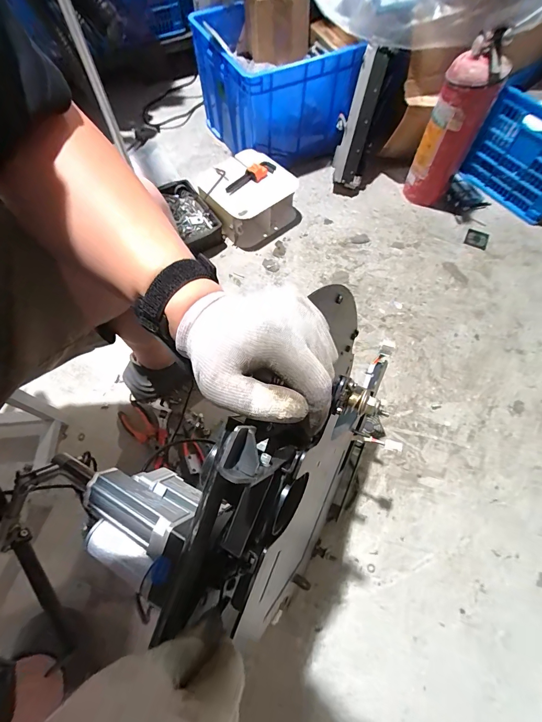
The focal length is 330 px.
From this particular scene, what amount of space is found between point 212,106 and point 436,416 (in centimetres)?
126.7

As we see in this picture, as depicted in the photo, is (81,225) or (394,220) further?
(394,220)

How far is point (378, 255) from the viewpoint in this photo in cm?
101.1

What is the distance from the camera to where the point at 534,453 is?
0.76 meters

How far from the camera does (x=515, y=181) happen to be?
3.427 ft

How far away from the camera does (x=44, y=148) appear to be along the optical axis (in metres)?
0.27

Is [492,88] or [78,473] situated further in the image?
[492,88]

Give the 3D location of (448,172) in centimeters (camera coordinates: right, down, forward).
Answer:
(54.0, -57.5, 102.0)

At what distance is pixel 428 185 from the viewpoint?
3.507 ft

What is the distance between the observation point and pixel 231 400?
21.0 centimetres

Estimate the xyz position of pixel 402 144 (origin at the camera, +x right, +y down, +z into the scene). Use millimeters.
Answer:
(426, -701, 1084)

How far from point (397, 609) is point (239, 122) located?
4.480 ft

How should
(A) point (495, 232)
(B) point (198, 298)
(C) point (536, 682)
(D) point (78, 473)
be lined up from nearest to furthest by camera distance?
(B) point (198, 298)
(D) point (78, 473)
(C) point (536, 682)
(A) point (495, 232)

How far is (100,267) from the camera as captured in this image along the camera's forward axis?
0.902 feet

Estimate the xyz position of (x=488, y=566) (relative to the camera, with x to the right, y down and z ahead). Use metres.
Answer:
(0.428, 0.403, 0.656)

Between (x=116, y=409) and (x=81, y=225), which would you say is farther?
(x=116, y=409)

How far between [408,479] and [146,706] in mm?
674

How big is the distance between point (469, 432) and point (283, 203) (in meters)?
0.87

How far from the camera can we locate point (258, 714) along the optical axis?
1.850 ft

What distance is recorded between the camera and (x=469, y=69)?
801 mm

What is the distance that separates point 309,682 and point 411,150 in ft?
4.58

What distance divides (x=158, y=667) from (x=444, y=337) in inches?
35.48

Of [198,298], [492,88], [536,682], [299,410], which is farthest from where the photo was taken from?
[492,88]
